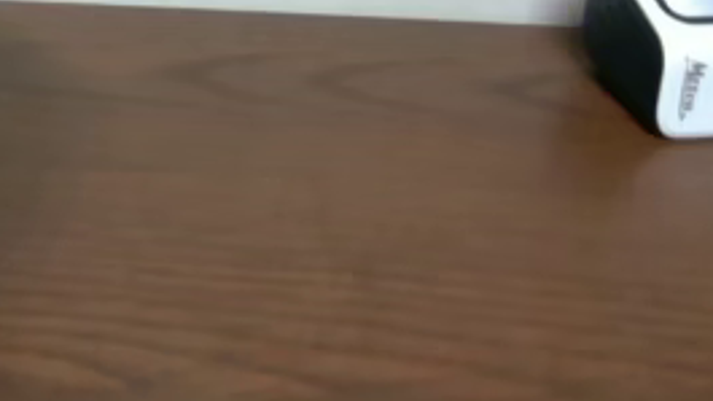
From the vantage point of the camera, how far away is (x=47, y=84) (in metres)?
0.495

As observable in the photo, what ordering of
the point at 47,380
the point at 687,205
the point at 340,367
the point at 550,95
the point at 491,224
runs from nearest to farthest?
the point at 47,380 < the point at 340,367 < the point at 491,224 < the point at 687,205 < the point at 550,95

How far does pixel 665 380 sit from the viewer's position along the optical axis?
0.360 metres

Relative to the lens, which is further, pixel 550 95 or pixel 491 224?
pixel 550 95

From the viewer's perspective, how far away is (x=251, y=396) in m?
0.325

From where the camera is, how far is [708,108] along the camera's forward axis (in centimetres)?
50.2

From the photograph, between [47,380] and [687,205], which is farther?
[687,205]

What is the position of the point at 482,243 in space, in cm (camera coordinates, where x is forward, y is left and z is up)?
(41.9, -5.8, -1.9)

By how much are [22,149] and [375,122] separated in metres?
0.194

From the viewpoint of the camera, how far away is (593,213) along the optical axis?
1.478 ft

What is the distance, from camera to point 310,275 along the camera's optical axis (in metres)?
0.385

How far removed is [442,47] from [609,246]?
0.216m

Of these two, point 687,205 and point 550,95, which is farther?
point 550,95

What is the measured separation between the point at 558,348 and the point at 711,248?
117 mm

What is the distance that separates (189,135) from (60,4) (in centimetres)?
19.8

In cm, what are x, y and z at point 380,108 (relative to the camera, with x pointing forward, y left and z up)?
(51.3, -1.3, 5.4)

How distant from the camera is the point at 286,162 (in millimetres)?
456

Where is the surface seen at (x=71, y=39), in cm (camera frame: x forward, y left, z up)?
(54.8, 18.6, 10.5)

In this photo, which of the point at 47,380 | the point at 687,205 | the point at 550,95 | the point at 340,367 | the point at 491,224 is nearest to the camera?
the point at 47,380

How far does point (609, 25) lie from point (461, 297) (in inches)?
9.42

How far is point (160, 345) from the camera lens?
0.340 meters

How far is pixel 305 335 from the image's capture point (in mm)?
355

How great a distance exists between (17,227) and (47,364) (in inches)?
3.47
